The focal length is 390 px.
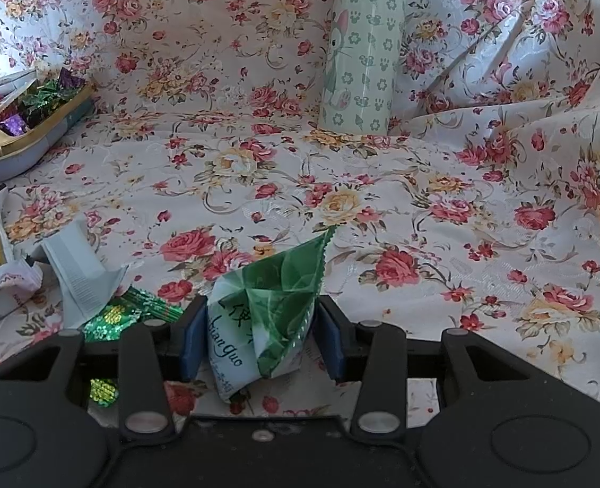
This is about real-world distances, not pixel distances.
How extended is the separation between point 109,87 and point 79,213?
0.246 meters

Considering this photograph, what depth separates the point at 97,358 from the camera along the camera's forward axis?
0.080 meters

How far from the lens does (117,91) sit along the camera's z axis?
0.388 meters

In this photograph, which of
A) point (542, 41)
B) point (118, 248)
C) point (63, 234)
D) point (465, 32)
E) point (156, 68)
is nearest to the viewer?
point (63, 234)

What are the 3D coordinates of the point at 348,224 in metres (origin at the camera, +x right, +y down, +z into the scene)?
(0.027, -0.010, 0.220)

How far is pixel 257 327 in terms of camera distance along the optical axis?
0.114m

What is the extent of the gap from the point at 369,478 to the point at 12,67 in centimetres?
55.3

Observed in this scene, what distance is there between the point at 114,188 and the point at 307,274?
18.2cm

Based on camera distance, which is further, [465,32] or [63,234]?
[465,32]

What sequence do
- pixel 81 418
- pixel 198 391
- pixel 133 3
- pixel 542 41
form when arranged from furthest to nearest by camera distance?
pixel 133 3
pixel 542 41
pixel 198 391
pixel 81 418

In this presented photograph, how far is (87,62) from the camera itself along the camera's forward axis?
36.7 centimetres

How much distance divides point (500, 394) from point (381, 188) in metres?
0.198

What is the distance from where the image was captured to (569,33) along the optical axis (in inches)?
8.31

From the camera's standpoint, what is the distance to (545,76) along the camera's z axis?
248 millimetres

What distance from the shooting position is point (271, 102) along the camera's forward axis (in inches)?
15.49

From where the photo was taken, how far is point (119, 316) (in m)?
0.145

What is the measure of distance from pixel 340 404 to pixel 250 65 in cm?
35.3

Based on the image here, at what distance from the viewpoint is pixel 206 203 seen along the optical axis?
0.775ft

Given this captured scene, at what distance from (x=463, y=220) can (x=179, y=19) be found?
0.325 metres

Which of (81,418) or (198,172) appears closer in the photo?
(81,418)

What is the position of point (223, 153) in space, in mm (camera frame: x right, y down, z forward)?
(-56, -66, 279)

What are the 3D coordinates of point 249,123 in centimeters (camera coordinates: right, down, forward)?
(-4.5, -10.8, 34.2)

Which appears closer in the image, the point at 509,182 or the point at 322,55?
the point at 509,182
